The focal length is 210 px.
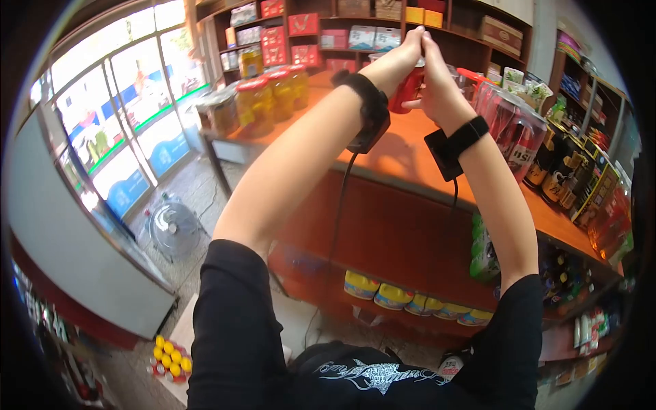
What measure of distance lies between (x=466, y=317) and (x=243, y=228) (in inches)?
39.62

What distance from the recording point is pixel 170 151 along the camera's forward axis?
91.93 inches

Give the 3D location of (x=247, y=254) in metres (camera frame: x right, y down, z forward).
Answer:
(-0.070, 0.043, 0.170)

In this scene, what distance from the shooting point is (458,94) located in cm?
17.1

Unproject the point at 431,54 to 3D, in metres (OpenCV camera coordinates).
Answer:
(0.122, -0.178, 0.177)

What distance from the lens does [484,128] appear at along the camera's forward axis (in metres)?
0.170

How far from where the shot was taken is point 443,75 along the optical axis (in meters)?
0.174

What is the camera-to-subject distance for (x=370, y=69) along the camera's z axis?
0.178m

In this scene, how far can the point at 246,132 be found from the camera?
43.5 centimetres

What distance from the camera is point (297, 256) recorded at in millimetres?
1032

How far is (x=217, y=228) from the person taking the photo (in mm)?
183

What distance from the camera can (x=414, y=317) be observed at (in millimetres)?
1009

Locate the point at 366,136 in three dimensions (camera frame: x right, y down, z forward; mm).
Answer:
(45, -80, 231)
